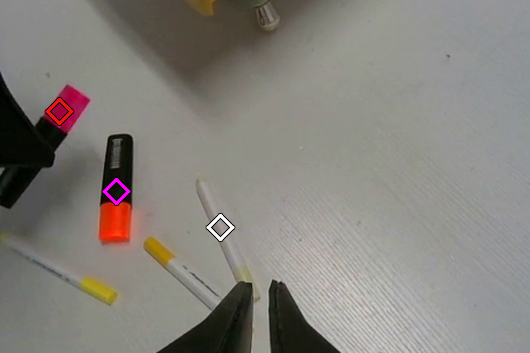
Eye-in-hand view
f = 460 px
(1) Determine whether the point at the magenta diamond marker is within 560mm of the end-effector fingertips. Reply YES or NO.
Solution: YES.
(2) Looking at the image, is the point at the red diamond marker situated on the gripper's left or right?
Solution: left
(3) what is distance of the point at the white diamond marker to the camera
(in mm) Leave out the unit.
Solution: 398
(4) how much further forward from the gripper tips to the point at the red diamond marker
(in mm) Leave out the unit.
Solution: 209
